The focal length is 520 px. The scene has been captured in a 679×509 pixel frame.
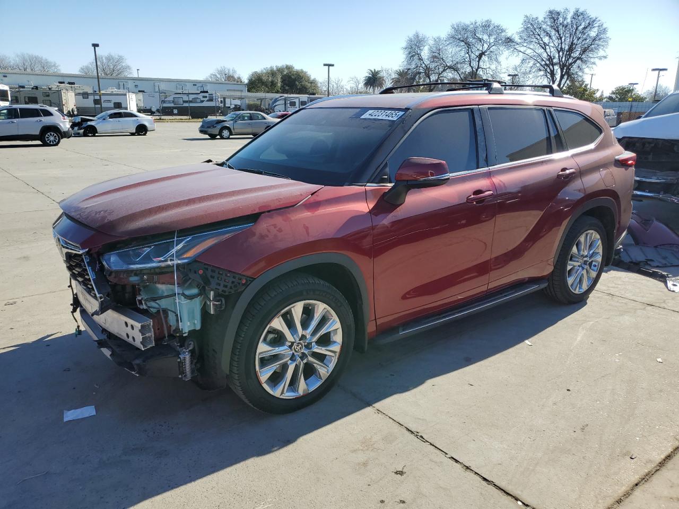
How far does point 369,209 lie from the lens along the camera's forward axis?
3174 mm

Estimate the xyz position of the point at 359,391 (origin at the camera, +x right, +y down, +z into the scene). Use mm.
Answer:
(133, 895, 3426)

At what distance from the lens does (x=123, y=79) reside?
7194 centimetres

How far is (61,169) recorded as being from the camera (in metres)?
14.3

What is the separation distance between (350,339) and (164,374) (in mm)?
1102

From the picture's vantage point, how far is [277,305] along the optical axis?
111 inches

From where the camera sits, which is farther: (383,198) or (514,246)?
(514,246)

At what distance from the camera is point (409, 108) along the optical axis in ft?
11.8

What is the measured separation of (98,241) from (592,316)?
161 inches

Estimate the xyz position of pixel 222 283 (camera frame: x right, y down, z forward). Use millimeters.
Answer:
(-591, 146, 2650)

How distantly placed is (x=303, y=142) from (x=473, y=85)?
5.86 ft

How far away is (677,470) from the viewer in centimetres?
274

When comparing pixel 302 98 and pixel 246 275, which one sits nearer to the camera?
pixel 246 275

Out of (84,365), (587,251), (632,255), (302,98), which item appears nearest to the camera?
(84,365)

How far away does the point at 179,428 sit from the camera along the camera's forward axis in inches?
118

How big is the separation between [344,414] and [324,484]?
0.61m

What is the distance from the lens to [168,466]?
106 inches

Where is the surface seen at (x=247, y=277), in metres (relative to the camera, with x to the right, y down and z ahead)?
(-0.47, 0.12, 2.71)

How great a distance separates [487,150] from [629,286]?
9.42 ft

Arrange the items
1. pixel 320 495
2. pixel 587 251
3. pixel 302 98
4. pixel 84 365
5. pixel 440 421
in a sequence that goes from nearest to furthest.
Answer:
pixel 320 495 < pixel 440 421 < pixel 84 365 < pixel 587 251 < pixel 302 98

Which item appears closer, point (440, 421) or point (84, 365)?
point (440, 421)

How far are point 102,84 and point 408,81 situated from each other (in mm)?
42291

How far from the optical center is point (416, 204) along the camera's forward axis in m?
3.36
